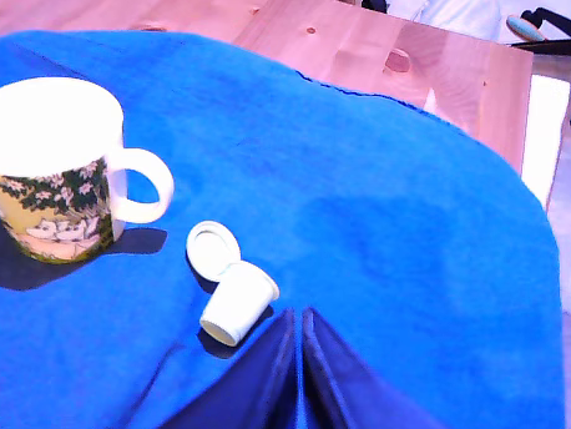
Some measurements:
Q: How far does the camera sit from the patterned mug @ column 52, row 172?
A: About 27.6 centimetres.
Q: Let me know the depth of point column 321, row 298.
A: About 33.6 centimetres.
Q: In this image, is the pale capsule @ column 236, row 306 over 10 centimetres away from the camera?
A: Yes.
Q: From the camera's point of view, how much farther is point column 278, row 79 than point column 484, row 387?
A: About 11.8 centimetres.
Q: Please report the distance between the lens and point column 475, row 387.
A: About 29.9 centimetres.
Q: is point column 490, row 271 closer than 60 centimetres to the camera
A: Yes.
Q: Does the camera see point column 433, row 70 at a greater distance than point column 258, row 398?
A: Yes.
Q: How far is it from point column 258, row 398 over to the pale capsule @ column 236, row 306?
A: About 21.5 centimetres.
